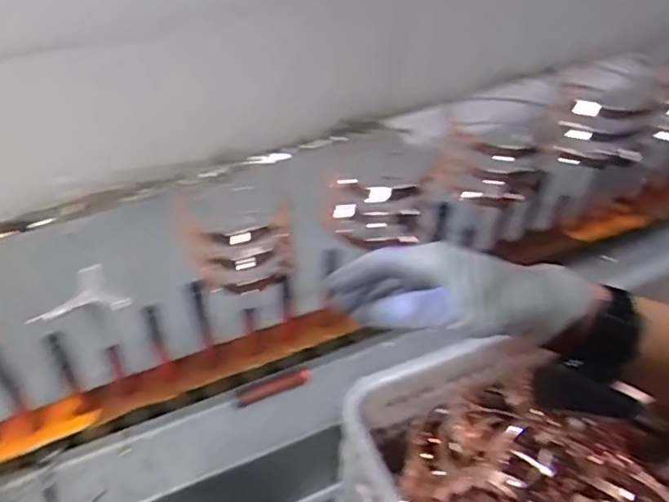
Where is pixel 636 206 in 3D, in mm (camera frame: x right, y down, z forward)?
(482, -70, 990)

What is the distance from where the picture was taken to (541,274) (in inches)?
17.65

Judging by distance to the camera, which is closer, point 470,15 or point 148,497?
point 148,497

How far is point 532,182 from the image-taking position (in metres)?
0.726

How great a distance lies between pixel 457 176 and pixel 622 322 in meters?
0.281

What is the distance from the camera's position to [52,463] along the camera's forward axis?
2.202 ft

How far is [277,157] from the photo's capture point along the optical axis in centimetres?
107.8

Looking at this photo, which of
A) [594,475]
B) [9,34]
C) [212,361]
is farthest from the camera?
[9,34]

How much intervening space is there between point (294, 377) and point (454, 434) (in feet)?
0.660

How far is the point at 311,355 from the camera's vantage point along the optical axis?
78.6cm

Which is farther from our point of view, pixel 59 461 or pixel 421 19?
pixel 421 19

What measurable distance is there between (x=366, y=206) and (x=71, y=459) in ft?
1.430

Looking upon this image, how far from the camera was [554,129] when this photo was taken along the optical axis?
2.292 feet

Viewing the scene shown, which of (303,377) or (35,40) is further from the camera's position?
(35,40)

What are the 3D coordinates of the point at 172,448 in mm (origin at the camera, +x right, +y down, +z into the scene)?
(-187, 228, 699)

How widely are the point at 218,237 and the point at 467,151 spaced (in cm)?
28.9

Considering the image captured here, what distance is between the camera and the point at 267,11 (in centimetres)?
112.9

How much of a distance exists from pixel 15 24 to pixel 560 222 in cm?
93.5

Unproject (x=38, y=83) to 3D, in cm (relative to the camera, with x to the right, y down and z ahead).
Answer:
(-53.3, -30.1, 108.0)

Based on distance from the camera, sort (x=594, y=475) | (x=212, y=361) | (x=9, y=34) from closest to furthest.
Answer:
(x=594, y=475) < (x=212, y=361) < (x=9, y=34)

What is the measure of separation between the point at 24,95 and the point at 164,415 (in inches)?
27.79

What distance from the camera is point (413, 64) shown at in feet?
4.643

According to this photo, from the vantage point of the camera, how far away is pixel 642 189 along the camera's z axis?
3.349ft
